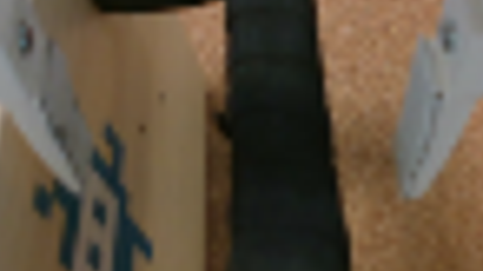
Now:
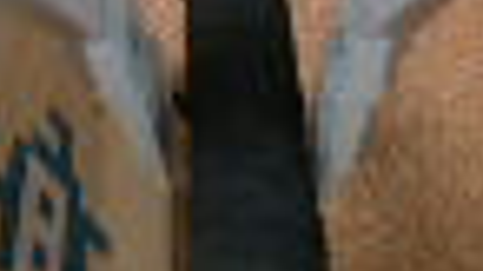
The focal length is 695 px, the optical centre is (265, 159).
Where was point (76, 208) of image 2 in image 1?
[124, 214]
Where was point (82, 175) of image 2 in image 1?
[131, 185]
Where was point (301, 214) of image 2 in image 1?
[328, 220]
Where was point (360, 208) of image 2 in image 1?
[383, 223]
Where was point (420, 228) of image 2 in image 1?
[439, 243]
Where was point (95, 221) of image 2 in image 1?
[141, 227]
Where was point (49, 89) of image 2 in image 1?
[104, 108]
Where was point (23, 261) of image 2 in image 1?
[81, 259]
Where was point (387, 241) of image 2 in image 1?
[408, 255]
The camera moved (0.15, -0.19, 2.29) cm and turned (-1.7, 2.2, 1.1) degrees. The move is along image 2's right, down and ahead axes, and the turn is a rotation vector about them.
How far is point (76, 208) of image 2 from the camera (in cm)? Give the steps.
Match in image 1: (124, 214)
Lens distortion: small
With the camera's turn undone = (124, 214) rotated by (1.7, -2.2, -1.1) degrees = (97, 197)
Disparity in x = 97 - 76 = 21 px
Pixels from centre = 97 - 265 = -168 px
Depth = (focal length * move right - pixels from centre * move ahead) / disparity = (695 * 0.15 - (-168) * 2.29) / 21 = (104.25 - (-384.72)) / 21 = 488.97 / 21 = 23.3 cm
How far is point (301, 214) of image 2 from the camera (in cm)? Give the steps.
Match in image 1: (328, 220)
Lens distortion: small
With the camera's turn undone = (328, 220) rotated by (1.7, -2.2, -1.1) degrees = (302, 198)
Disparity in y = 198 - 214 = -16 px
Pixels from centre = 198 - 159 = 39 px
Depth = (focal length * move down - pixels from centre * move ahead) / disparity = (695 * (-0.19) - 39 * 2.29) / (-16) = (-132.05 - 89.31) / (-16) = -221.36 / (-16) = 13.8 cm
